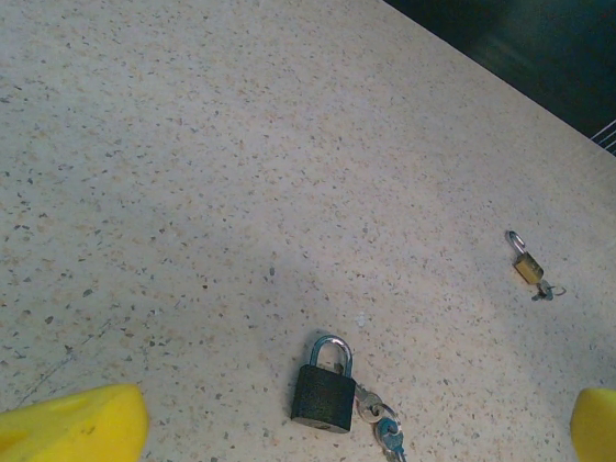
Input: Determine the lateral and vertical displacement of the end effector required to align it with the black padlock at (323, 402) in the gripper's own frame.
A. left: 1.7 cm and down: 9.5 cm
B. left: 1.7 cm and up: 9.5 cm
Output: A.
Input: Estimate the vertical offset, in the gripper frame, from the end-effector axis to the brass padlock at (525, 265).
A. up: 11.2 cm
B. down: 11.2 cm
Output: B.
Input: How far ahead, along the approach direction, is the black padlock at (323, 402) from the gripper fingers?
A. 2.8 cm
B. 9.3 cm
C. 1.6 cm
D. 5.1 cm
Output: B.
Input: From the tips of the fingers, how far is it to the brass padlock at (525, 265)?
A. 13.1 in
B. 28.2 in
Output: A.
